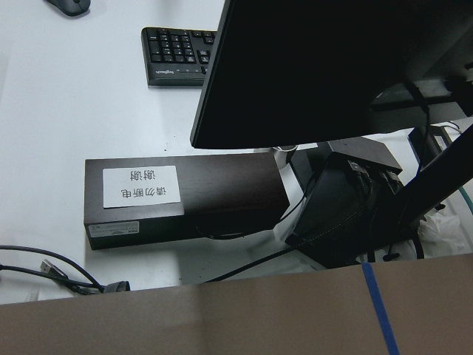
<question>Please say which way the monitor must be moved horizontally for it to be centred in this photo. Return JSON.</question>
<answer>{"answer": "left"}</answer>
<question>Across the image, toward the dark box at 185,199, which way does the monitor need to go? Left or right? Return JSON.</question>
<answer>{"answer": "left"}</answer>
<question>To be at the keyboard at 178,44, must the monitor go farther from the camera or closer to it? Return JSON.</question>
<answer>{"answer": "farther"}</answer>
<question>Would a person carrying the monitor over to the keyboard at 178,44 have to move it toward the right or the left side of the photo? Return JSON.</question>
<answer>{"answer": "left"}</answer>
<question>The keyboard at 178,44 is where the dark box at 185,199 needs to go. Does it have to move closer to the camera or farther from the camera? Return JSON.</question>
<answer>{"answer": "farther"}</answer>
